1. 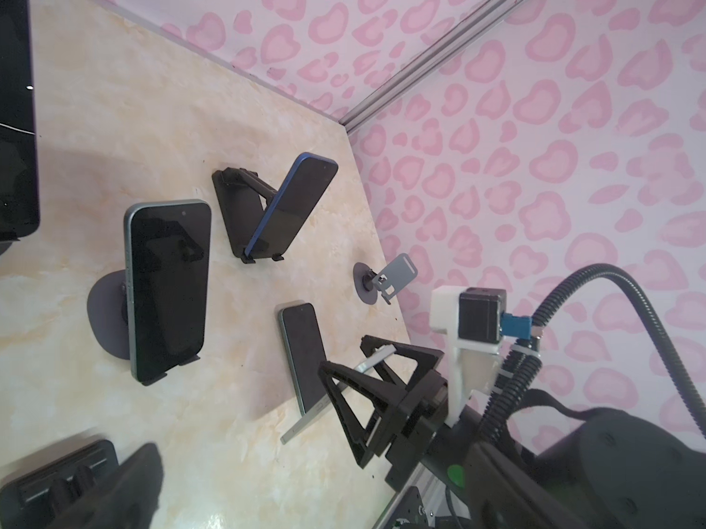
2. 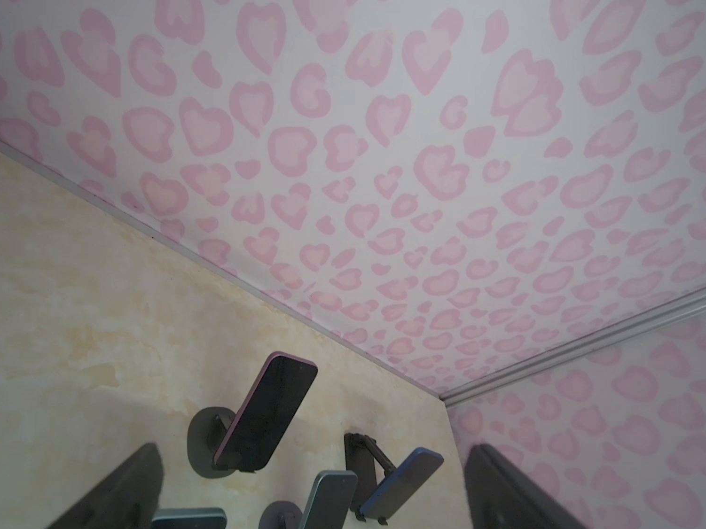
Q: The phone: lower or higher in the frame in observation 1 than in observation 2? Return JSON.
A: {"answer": "higher"}
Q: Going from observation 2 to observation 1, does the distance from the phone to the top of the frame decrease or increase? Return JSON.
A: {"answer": "decrease"}
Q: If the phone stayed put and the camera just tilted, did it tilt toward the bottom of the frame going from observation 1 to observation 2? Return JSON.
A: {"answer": "no"}
